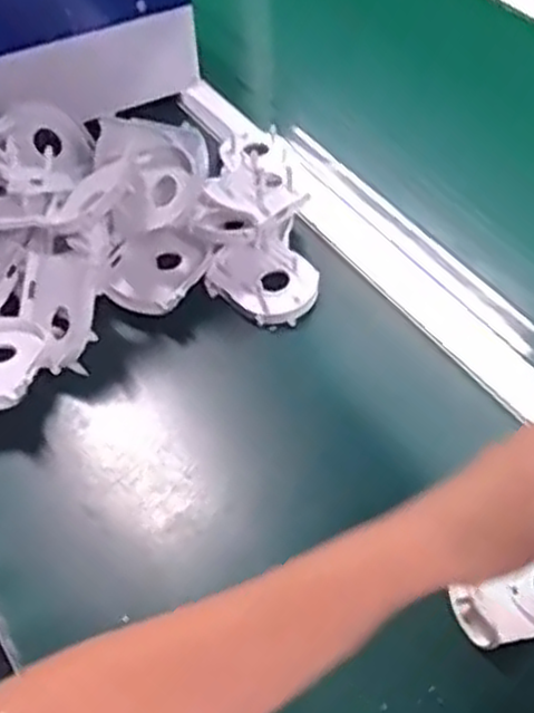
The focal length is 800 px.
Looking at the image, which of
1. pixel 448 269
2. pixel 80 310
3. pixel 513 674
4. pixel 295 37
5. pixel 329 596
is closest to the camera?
pixel 329 596

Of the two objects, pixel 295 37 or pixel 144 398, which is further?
pixel 295 37

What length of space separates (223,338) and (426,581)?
308 mm

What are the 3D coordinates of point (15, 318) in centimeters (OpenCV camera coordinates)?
(-17.6, -2.4, 59.5)

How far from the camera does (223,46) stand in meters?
1.506

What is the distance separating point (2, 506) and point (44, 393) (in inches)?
3.66

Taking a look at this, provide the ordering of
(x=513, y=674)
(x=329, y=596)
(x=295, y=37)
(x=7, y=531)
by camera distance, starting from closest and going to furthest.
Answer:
(x=329, y=596)
(x=513, y=674)
(x=7, y=531)
(x=295, y=37)

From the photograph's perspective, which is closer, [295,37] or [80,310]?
[80,310]

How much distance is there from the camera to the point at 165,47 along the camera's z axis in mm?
745

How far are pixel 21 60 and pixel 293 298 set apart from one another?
29.7 cm

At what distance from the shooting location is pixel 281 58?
148.7 centimetres

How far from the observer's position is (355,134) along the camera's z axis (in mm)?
1573

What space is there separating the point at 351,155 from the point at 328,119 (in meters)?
0.080

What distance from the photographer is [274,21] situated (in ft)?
4.671

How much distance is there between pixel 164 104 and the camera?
80.0 centimetres

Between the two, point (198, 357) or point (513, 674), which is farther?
point (198, 357)

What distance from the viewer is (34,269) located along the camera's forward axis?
59.5 cm

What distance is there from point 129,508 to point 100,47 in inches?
16.20

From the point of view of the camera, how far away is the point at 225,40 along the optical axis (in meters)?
1.495

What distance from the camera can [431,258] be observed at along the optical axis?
669 mm

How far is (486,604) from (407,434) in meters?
0.207

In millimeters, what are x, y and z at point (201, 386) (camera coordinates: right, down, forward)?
(-48, 24, 607)

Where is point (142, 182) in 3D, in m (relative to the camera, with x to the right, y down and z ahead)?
(-0.089, -0.125, 0.624)
